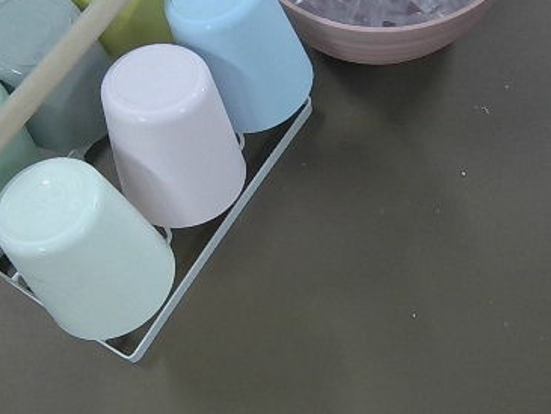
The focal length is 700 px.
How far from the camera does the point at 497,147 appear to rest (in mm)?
505

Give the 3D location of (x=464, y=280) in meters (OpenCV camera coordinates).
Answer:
(0.127, 0.049, 0.469)

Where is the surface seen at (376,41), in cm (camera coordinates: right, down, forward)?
(6.5, -10.6, 45.3)

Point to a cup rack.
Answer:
[101, 162]

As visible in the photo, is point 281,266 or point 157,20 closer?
point 157,20

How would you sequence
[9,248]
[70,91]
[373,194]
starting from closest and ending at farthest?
[9,248] → [70,91] → [373,194]

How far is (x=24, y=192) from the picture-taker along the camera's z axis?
343mm

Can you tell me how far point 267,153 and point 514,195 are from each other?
178 millimetres

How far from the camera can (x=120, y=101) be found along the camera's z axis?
1.171 feet

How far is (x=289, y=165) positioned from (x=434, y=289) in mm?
137

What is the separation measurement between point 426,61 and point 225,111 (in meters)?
0.20

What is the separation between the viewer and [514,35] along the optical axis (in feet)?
1.77

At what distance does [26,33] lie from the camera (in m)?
0.38

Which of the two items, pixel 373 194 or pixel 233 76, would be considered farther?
pixel 373 194

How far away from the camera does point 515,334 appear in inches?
17.78

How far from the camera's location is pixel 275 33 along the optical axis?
395 millimetres

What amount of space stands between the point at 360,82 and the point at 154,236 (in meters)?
0.23

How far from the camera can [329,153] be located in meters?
0.52
